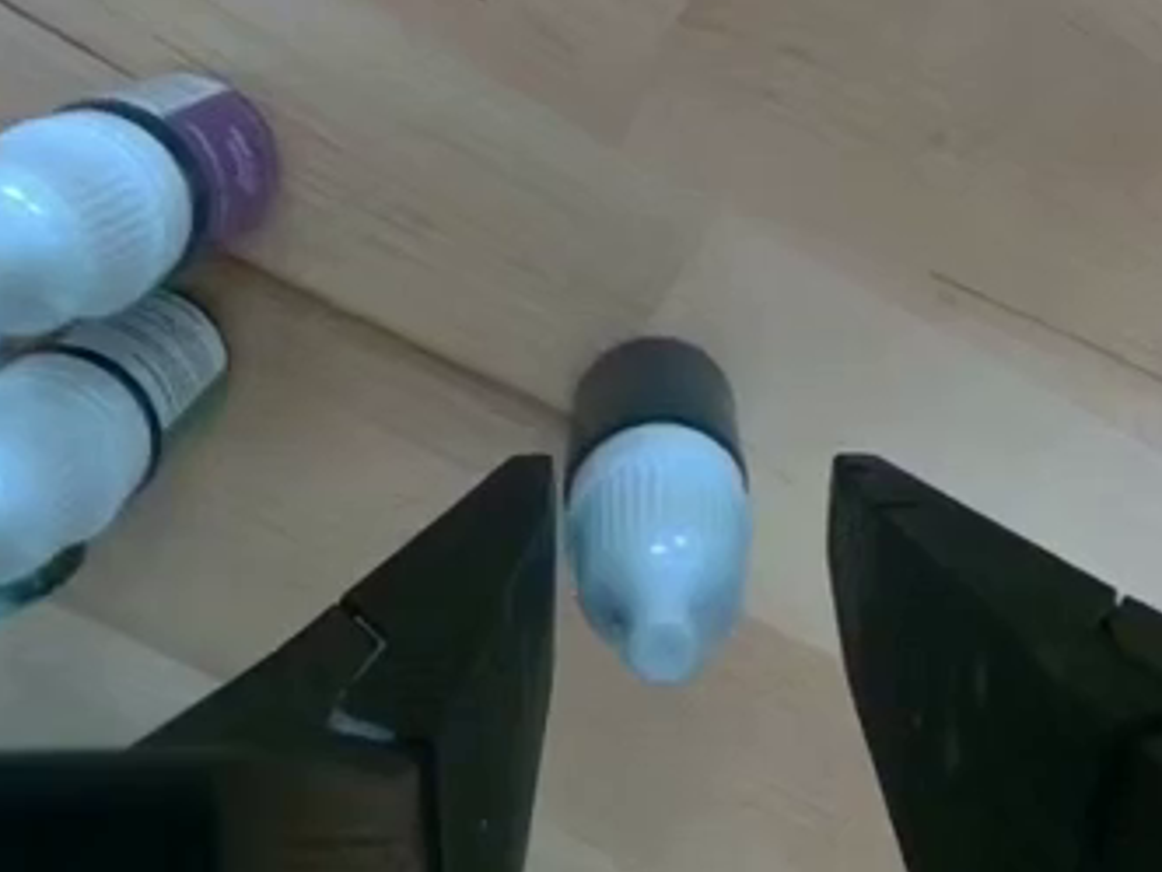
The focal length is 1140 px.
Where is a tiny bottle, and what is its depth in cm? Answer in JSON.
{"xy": [127, 183], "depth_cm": 9.6}
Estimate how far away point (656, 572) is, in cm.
9.6
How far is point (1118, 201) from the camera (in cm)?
12.6
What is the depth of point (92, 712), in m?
0.15
